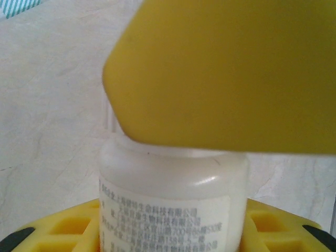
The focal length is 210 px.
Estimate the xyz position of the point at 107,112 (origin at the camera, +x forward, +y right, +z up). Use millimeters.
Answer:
(353, -99, 25)

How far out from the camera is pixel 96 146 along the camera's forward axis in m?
0.321

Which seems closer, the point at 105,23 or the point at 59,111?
the point at 59,111

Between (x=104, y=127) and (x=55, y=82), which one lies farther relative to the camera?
(x=55, y=82)

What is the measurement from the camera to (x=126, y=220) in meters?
0.051

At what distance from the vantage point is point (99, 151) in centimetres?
31.7

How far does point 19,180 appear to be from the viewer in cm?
27.8

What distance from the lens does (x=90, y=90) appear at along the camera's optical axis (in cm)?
36.9

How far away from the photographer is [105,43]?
1.419 ft

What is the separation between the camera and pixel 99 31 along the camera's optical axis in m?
0.446

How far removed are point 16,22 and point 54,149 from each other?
30.6cm

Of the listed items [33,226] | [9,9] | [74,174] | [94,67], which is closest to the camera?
[33,226]

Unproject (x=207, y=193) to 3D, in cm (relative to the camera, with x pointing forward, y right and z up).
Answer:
(4.9, 1.0, -1.6)

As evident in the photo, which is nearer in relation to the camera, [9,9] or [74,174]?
[74,174]

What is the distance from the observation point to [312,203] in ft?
1.097

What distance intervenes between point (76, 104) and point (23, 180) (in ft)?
0.455

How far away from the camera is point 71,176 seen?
0.292 meters

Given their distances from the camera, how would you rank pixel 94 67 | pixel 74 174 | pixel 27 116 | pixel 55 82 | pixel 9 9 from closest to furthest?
pixel 74 174 < pixel 27 116 < pixel 55 82 < pixel 94 67 < pixel 9 9

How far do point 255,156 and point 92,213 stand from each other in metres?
0.345

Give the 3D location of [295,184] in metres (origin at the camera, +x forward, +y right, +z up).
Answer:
(0.347, 0.221, -0.097)

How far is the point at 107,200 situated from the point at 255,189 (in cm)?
32.9

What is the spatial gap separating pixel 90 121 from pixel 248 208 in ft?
1.022

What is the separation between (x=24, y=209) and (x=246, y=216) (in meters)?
0.297
